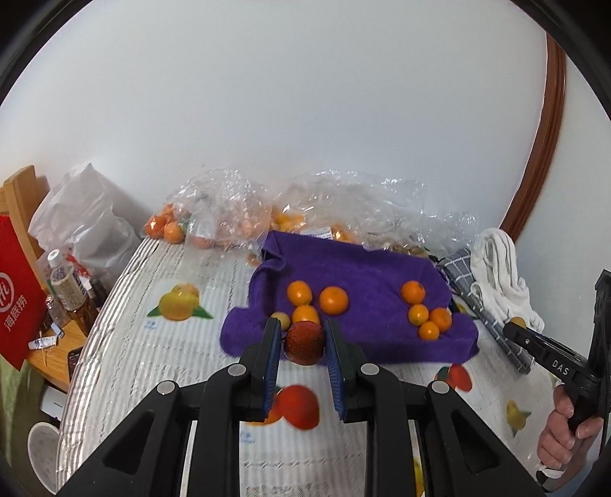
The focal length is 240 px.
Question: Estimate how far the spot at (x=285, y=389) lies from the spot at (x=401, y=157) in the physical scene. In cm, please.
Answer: 47.5 centimetres

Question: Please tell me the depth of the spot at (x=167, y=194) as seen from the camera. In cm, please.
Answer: 44.3 centimetres

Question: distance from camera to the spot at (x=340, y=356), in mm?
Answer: 83 millimetres

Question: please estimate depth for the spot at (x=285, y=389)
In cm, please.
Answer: 22.2 centimetres

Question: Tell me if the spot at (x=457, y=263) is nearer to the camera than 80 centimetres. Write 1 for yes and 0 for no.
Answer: 1

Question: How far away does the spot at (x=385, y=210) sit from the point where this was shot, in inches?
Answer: 17.9 inches

